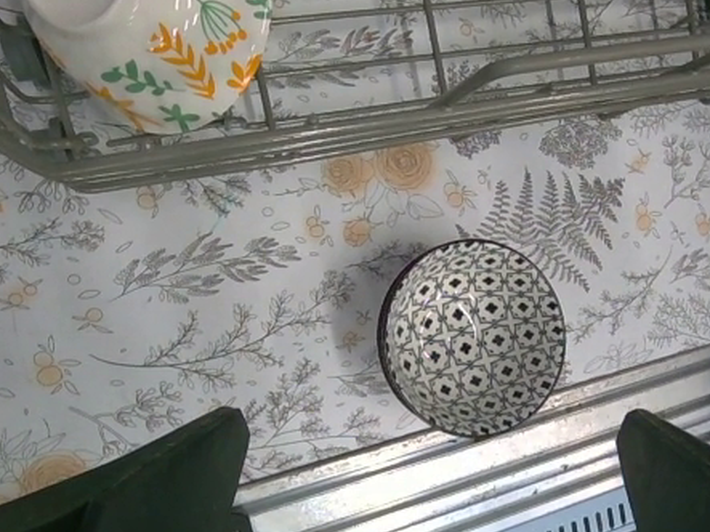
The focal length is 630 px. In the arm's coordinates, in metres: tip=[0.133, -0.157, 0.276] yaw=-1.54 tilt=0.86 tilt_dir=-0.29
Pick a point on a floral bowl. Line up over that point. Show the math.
Floral bowl: pixel (159, 31)
Where the gripper would land: (292, 343)
Error right in the picture ≈ -0.067 m
Error up in the picture ≈ 0.141 m
Picture right, in the arm's axes = (cos(yaw), sin(yaw)) = (cos(-1.54), sin(-1.54)) = (0.031, -1.000)
Picture up, in the arm's axes = (-sin(yaw), cos(yaw)) = (1.000, 0.031)
Move = error right × picture right + error up × picture up = -0.067 × (0.031, -1.000) + 0.141 × (1.000, 0.031) = (0.139, 0.071) m
Target = tip + move = (0.133, -0.157) + (0.139, 0.071) = (0.272, -0.086) m
Distance to move = √(0.139² + 0.071²) = 0.156 m
Lined up to begin with (within 0.02 m)? 0.156 ≥ 0.02, so no
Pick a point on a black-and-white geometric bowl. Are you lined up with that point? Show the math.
Black-and-white geometric bowl: pixel (471, 332)
Where the gripper would land: (292, 343)
Error right in the picture ≈ 0.091 m
Error up in the picture ≈ 0.009 m
Picture right, in the arm's axes = (cos(yaw), sin(yaw)) = (cos(-1.54), sin(-1.54)) = (0.031, -1.000)
Picture up, in the arm's axes = (-sin(yaw), cos(yaw)) = (1.000, 0.031)
Move = error right × picture right + error up × picture up = 0.091 × (0.031, -1.000) + 0.009 × (1.000, 0.031) = (0.012, -0.091) m
Target = tip + move = (0.133, -0.157) + (0.012, -0.091) = (0.145, -0.248) m
Distance to move = √(0.012² + (-0.091)²) = 0.092 m
Lined up (within 0.02 m)? 0.092 ≥ 0.02, so no
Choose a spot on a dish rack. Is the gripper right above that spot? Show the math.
Dish rack: pixel (412, 47)
Where the gripper would land: (292, 343)
Error right in the picture ≈ 0.079 m
Error up in the picture ≈ 0.194 m
Picture right, in the arm's axes = (cos(yaw), sin(yaw)) = (cos(-1.54), sin(-1.54)) = (0.031, -1.000)
Picture up, in the arm's axes = (-sin(yaw), cos(yaw)) = (1.000, 0.031)
Move = error right × picture right + error up × picture up = 0.079 × (0.031, -1.000) + 0.194 × (1.000, 0.031) = (0.196, -0.073) m
Target = tip + move = (0.133, -0.157) + (0.196, -0.073) = (0.329, -0.230) m
Distance to move = √(0.196² + (-0.073)²) = 0.209 m
Lined up (within 0.02 m)? 0.209 ≥ 0.02, so no
